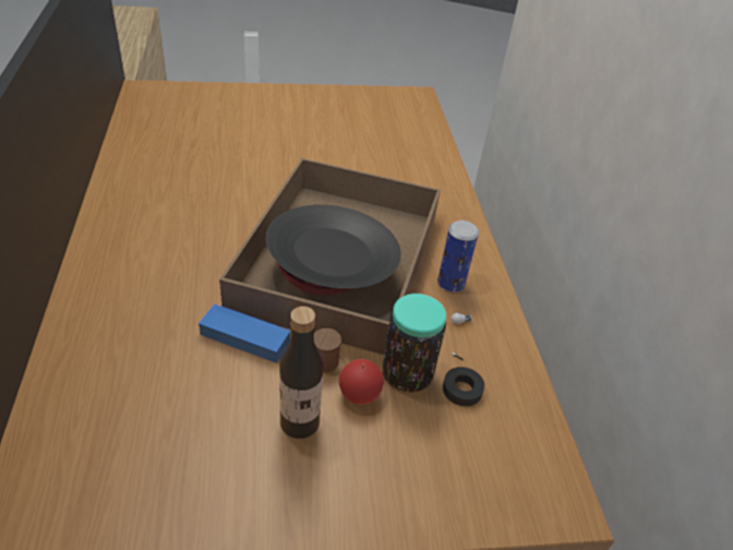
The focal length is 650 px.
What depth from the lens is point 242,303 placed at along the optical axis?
109.9cm

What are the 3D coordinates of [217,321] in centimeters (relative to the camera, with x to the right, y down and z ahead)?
(-24.6, 7.6, 106.8)

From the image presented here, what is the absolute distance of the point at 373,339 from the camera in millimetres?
1067

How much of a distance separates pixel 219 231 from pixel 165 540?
2.048 feet

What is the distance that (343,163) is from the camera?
1.50 metres

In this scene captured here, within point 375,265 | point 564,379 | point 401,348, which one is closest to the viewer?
point 401,348

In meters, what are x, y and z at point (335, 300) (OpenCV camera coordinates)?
(-0.056, 0.046, 1.164)

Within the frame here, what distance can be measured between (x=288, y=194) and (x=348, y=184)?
13.3 centimetres

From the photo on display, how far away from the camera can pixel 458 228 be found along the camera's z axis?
1135mm

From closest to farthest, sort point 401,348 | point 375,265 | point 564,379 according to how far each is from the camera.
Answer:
point 401,348, point 375,265, point 564,379

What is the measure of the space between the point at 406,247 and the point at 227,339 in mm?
416

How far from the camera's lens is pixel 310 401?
2.938 feet

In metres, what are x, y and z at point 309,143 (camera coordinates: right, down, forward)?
(-0.137, -0.314, 1.549)

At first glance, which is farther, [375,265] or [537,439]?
[375,265]

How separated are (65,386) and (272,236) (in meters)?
0.41

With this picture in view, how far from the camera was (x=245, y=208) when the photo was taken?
1342mm

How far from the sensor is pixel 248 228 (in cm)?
129.6

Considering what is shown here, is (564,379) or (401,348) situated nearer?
(401,348)

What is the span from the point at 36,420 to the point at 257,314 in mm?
369

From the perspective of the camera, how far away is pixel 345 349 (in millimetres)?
1085

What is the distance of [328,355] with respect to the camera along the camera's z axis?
101.8 centimetres

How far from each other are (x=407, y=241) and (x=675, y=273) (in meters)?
0.49
